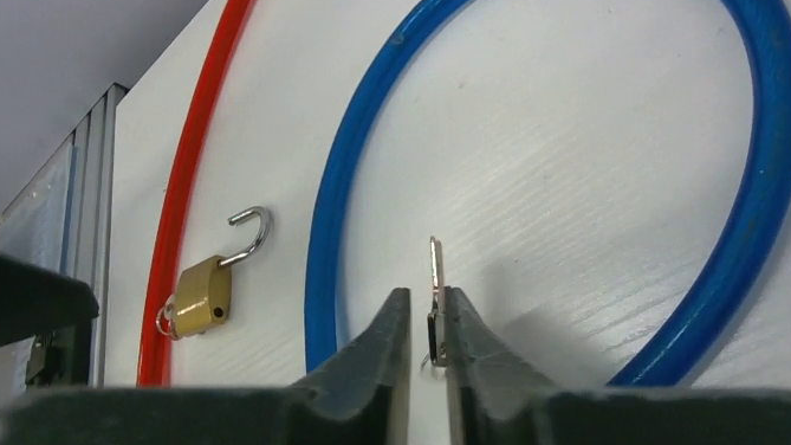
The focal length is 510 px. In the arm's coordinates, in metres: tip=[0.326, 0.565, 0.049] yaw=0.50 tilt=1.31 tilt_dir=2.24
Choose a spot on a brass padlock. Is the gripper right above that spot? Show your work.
Brass padlock: pixel (198, 305)
Going straight down, the gripper lands at: (482, 318)
Gap right in the picture ≈ -0.158 m
Gap up in the picture ≈ 0.024 m
Picture right, in the arm's axes = (cos(yaw), sin(yaw)) = (cos(0.50), sin(0.50)) = (0.878, 0.479)
Picture up, in the arm's axes = (-sin(yaw), cos(yaw)) = (-0.479, 0.878)
Move = gap right × picture right + gap up × picture up = -0.158 × (0.878, 0.479) + 0.024 × (-0.479, 0.878) = (-0.150, -0.055) m
Goal = tip + move = (0.326, 0.565) + (-0.150, -0.055) = (0.176, 0.510) m
Distance to move = √((-0.150)² + (-0.055)²) = 0.160 m
Lined up (within 0.02 m)? 0.160 ≥ 0.02, so no
